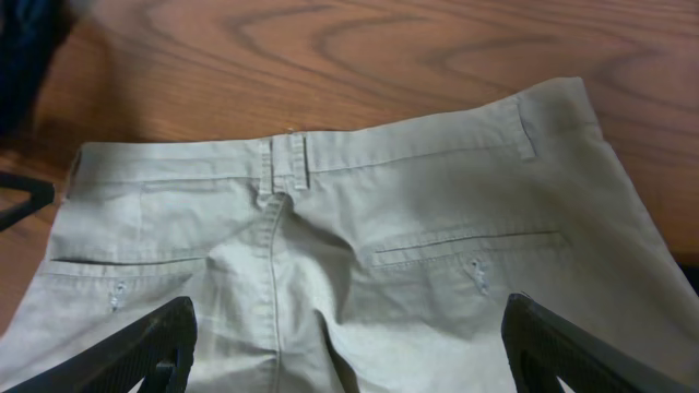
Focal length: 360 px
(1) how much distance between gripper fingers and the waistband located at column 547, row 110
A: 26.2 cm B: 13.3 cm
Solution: A
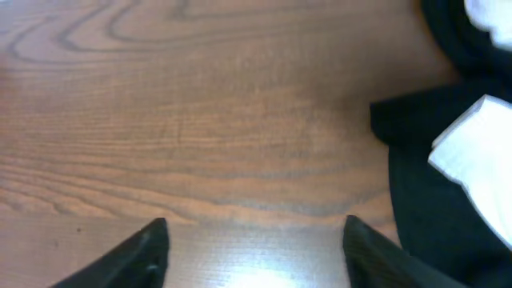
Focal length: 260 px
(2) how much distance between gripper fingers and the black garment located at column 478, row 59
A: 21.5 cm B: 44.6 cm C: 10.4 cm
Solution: A
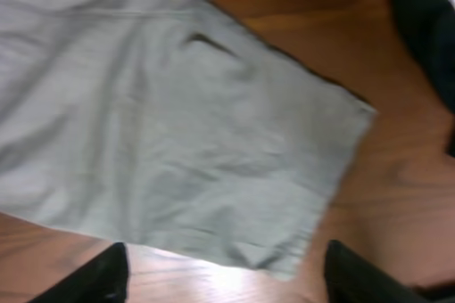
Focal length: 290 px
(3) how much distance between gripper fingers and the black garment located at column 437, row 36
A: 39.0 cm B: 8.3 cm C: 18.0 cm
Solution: A
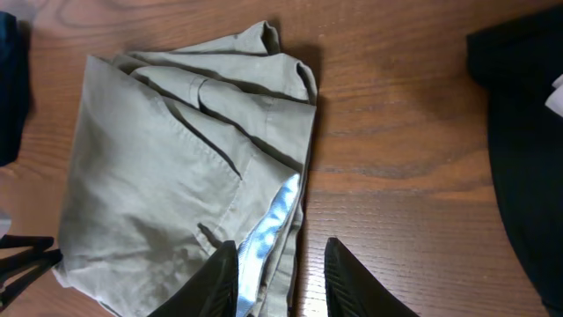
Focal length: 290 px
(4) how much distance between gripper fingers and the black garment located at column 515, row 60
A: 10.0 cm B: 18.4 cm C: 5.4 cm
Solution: B
